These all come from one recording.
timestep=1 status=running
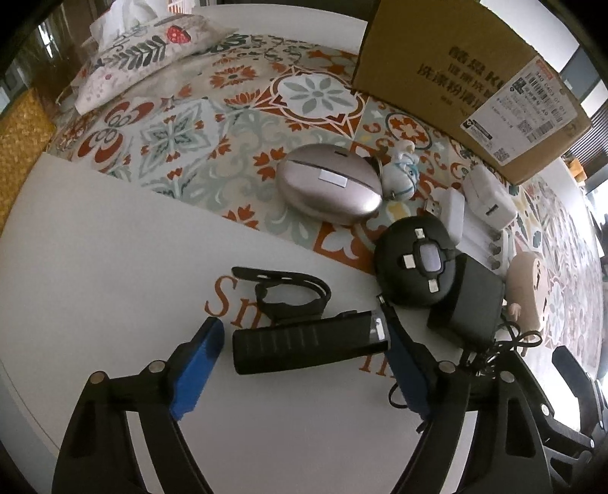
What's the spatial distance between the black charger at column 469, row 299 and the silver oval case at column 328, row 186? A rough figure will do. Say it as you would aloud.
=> Four inches.
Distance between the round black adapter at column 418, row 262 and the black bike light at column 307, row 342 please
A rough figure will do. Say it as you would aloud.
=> Three inches.
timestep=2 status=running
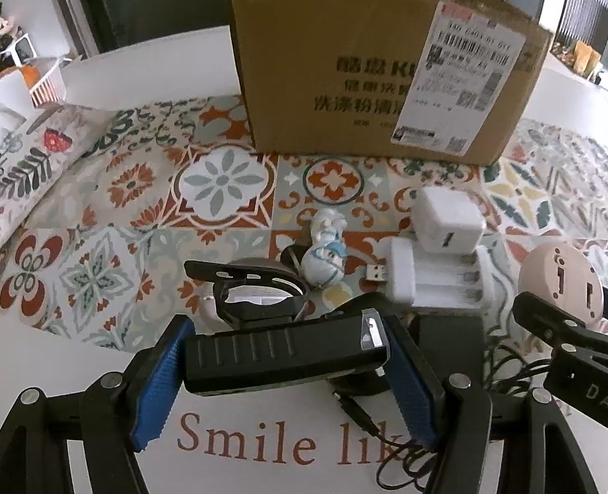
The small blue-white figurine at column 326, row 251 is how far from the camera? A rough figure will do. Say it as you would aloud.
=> Seven inches.
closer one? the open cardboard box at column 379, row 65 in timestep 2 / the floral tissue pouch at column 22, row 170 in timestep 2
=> The open cardboard box.
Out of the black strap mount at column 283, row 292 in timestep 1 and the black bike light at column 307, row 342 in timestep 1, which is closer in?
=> The black bike light.
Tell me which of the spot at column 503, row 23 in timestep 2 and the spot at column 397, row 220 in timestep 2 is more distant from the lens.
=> The spot at column 397, row 220 in timestep 2.
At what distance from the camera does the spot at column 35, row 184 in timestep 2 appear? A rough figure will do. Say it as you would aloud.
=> Nine inches.
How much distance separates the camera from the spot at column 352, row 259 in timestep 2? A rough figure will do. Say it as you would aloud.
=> Eight inches.
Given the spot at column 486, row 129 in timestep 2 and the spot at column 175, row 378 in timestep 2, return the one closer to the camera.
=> The spot at column 175, row 378 in timestep 2.
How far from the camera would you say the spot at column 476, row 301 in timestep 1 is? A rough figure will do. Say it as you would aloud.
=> Four inches.
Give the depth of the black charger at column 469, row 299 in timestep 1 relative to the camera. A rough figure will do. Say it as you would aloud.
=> Four inches.
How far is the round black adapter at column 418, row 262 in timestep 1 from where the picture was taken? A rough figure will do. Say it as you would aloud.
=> Four inches.
